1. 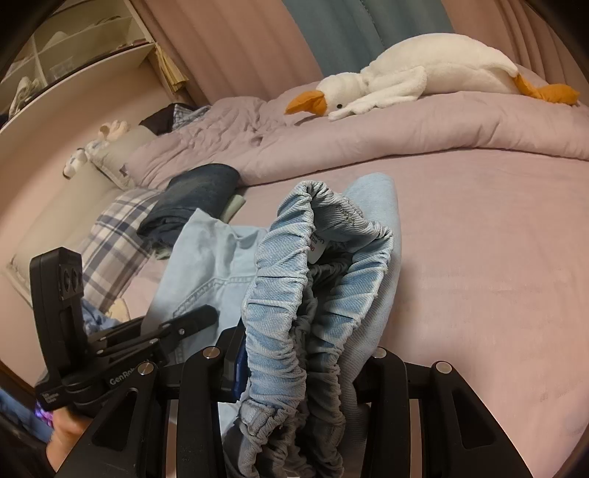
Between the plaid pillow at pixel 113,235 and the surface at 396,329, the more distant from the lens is the plaid pillow at pixel 113,235.
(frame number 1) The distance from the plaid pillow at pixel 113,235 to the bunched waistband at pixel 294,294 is 0.550 metres.
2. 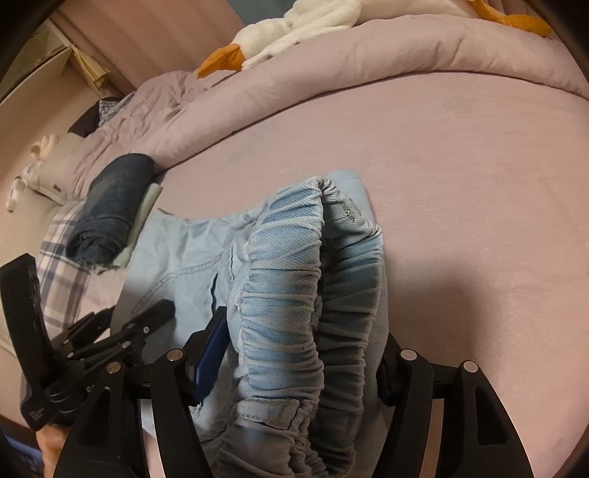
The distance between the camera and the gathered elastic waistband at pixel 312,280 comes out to 0.069 metres.
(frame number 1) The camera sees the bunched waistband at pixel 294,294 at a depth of 0.067 metres.
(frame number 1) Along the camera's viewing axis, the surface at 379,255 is 0.085 metres out.
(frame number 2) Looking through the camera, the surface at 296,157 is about 0.198 metres away.
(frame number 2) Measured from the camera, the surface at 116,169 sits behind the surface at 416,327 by 0.195 metres.
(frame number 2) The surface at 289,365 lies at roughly 0.062 metres from the camera.
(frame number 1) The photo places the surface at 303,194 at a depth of 0.073 metres.
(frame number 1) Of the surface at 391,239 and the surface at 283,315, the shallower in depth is the surface at 283,315.
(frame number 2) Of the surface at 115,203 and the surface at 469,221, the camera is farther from the surface at 115,203.
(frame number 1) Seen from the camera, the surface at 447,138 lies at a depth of 0.311 metres.
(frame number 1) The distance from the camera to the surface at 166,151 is 0.682 metres.
